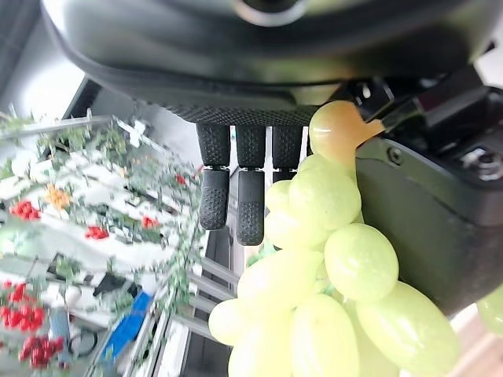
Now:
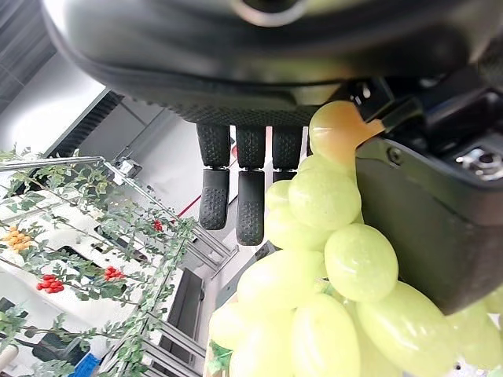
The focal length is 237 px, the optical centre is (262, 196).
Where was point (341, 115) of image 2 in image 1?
moved
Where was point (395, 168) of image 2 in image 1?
on the gripper
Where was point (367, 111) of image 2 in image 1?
on the gripper
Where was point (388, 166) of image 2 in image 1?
on the gripper
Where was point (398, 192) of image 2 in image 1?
on the gripper
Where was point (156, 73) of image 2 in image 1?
on the gripper
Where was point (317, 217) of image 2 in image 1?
moved
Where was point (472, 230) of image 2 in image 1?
on the gripper
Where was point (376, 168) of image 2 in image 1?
on the gripper
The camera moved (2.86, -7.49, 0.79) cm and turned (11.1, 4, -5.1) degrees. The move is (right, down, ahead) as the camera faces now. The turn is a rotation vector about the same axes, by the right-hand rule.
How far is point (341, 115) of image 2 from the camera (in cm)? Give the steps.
Same point in image 1: it moved, so can't triangulate
Depth by eye ≈ 7.6 cm
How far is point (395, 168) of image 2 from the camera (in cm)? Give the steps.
Same point in image 1: it moves with the camera, so can't triangulate
Depth by eye ≈ 6.2 cm
